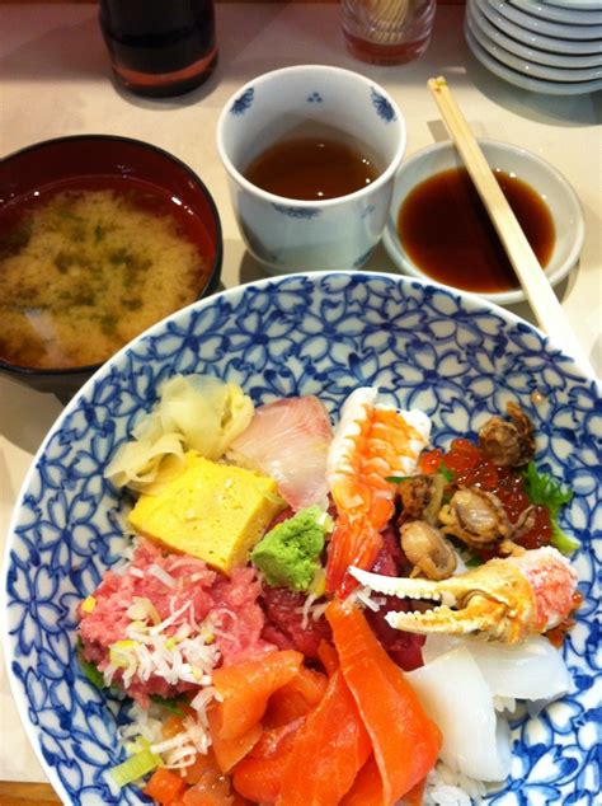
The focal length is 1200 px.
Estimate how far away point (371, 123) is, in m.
0.47
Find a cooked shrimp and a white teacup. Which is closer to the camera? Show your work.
Cooked shrimp: at (367, 476), depth: about 42.2 cm
White teacup: at (291, 118), depth: about 48.2 cm
Depths: 42.2 < 48.2
Answer: cooked shrimp
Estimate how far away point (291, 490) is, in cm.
42.1
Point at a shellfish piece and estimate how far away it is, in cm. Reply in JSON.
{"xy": [487, 598], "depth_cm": 38.1}
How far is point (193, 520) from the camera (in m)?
0.41
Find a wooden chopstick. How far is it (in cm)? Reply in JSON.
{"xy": [507, 226], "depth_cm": 47.4}
